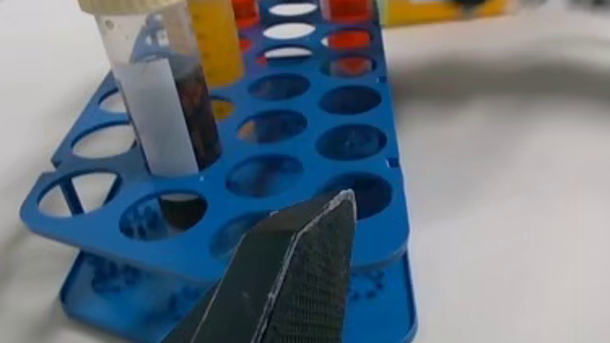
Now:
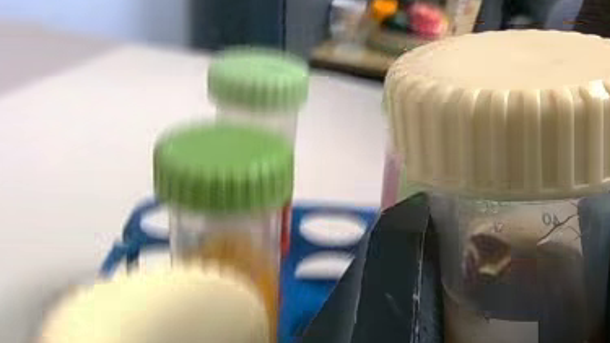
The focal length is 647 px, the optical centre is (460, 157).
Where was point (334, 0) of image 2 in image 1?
out of view
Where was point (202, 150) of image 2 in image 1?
out of view
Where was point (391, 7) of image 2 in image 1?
out of view
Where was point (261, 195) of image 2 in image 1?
out of view
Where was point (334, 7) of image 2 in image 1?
out of view
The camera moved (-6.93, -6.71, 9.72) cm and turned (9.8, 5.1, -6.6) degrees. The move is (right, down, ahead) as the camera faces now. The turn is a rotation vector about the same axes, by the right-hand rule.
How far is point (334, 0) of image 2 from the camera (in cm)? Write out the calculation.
Same point in image 1: out of view, so can't triangulate
Estimated depth ≈ 124.9 cm
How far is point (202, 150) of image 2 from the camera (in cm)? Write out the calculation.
Same point in image 1: out of view, so can't triangulate
Estimated depth ≈ 16.2 cm
